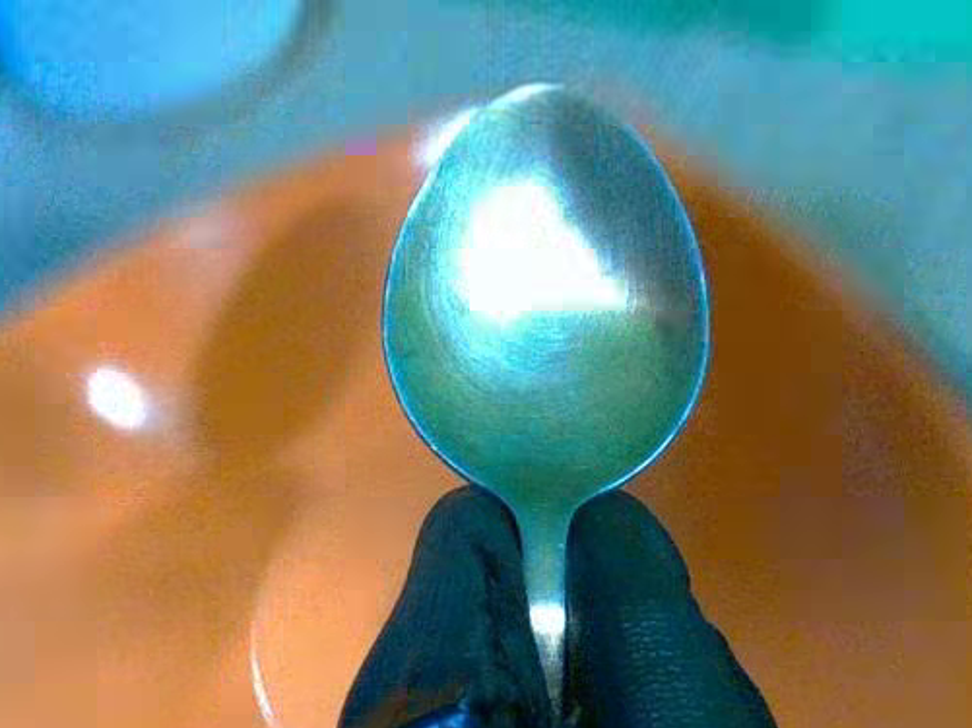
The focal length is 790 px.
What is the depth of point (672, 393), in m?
0.114
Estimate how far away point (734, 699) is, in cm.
6.4
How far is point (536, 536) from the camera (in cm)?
10.2
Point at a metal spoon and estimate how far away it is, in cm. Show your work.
Location: (544, 290)
Endpoints: (382, 325), (664, 446)
Apparent span = sqrt((664 - 382)**2 + (446 - 325)**2) = 307 px
Physical span ~ 4.7 cm
Distance from the camera = focal length * physical span / apparent span = 790 * 4.7 / 307 = 12.1 cm
